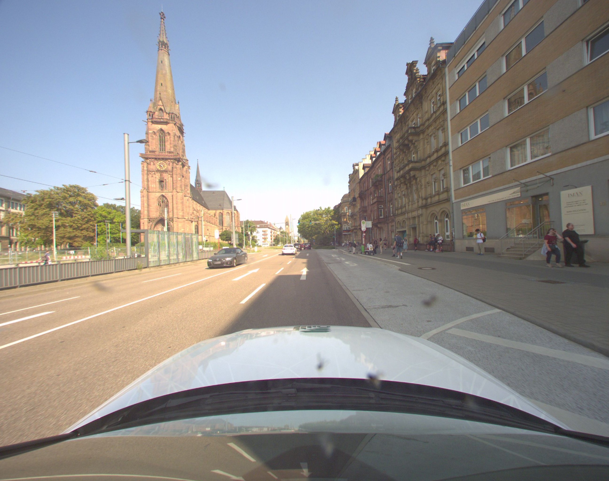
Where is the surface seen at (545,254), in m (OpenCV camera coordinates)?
(10.06, 0.65, 9.66)

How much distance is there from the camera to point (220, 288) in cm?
792

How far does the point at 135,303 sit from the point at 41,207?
7919 centimetres

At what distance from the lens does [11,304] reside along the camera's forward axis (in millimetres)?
7058

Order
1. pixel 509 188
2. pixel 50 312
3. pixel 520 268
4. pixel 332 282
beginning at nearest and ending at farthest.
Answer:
pixel 50 312, pixel 332 282, pixel 520 268, pixel 509 188

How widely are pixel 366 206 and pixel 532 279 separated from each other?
4282cm

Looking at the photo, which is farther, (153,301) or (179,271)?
(179,271)

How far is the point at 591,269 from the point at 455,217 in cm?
1219

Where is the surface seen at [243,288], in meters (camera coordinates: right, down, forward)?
(-2.28, 1.69, 7.98)

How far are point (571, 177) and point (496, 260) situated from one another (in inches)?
201

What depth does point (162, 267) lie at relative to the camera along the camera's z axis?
17.3m

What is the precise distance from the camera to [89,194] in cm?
6421

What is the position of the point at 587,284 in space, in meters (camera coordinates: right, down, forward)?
(7.72, 1.23, 6.32)

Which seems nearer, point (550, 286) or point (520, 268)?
point (550, 286)

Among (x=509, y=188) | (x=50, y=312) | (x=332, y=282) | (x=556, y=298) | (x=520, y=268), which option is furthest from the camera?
(x=509, y=188)

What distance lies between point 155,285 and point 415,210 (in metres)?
26.2

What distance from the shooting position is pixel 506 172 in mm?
14823

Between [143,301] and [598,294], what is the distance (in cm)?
1103

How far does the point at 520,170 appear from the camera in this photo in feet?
45.4

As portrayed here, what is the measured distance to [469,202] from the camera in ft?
60.0

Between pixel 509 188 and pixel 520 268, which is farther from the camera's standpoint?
pixel 509 188

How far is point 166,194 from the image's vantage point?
7781cm

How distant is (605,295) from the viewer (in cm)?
504
